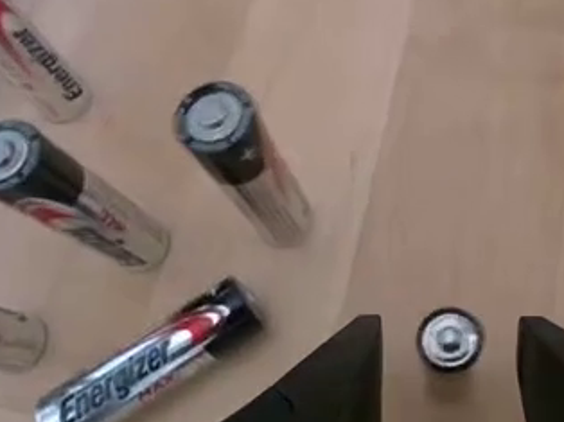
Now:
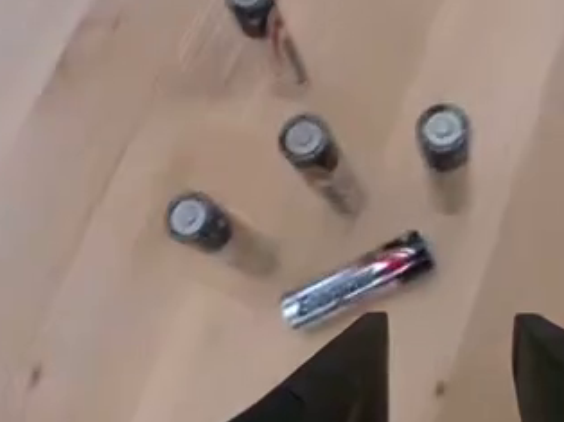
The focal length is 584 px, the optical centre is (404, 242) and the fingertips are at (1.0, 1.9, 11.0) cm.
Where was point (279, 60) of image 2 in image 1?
[20, 63]
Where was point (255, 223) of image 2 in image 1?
[3, 299]
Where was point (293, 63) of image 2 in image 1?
[51, 70]
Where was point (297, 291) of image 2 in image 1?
[63, 390]
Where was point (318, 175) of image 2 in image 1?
[53, 211]
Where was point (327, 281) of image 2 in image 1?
[106, 369]
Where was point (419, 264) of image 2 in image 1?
[241, 325]
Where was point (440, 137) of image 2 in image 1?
[210, 128]
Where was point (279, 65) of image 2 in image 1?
[24, 71]
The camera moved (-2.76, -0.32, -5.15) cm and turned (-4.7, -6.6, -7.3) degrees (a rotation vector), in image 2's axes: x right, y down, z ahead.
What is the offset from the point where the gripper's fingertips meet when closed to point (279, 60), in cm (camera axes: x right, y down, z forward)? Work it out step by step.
Match in image 1: (20, 63)
Lens distortion: small
Corrected for the turn = (20, 63) rotated by (4.7, 6.6, 7.3) degrees = (127, -20)
Shift in x = 127 - 279 = -152 px
Pixels from centre = 127 - 404 = -277 px
Depth = (focal length * move right - pixels from centre * move ahead) / shift = (584 * (-2.76) - (-277) * (-5.15)) / (-152) = (-1611.84 - 1426.55) / (-152) = -3038.39 / (-152) = 20.0 cm
Right of the camera = (x - centre x) * depth / focal length = (279 - 404) * 20.0 / 584 = -4.3 cm
Down from the camera = (y - centre y) * depth / focal length = (60 - 242) * 20.0 / 584 = -6.2 cm
Offset = (right, down, depth) - fingertips = (-4.3, -6.2, 20.0) - (1.0, 1.9, 11.0) = (-5.3, -8.1, 9.0) cm
Between the fingers? no
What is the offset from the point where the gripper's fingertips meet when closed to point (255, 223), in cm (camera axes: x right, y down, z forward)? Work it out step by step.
Match in image 1: (3, 299)
Lens distortion: small
Corrected for the turn = (3, 299) rotated by (4.7, 6.6, 7.3) degrees = (95, 205)
Shift in x = 95 - 255 = -160 px
Pixels from centre = 95 - 404 = -309 px
Depth = (focal length * move right - pixels from centre * move ahead) / shift = (584 * (-2.76) - (-309) * (-5.15)) / (-160) = (-1611.84 - 1591.35) / (-160) = -3203.19 / (-160) = 20.0 cm
Right of the camera = (x - centre x) * depth / focal length = (255 - 404) * 20.0 / 584 = -5.1 cm
Down from the camera = (y - centre y) * depth / focal length = (223 - 242) * 20.0 / 584 = -0.7 cm
Offset = (right, down, depth) - fingertips = (-5.1, -0.7, 20.0) - (1.0, 1.9, 11.0) = (-6.1, -2.6, 9.0) cm
Between the fingers? no
